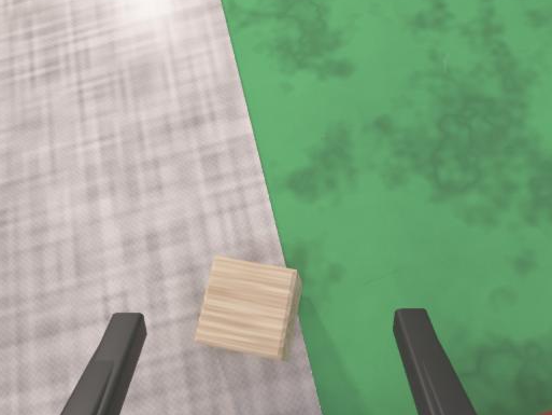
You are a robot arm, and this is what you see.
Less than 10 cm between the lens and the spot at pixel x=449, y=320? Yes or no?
No

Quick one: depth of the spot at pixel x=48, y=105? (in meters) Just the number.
0.24

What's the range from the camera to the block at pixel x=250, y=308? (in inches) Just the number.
6

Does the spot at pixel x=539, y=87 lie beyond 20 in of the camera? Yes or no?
No

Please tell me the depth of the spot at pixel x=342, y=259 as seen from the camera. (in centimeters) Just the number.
20

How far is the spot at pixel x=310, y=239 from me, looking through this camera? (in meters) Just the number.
0.20

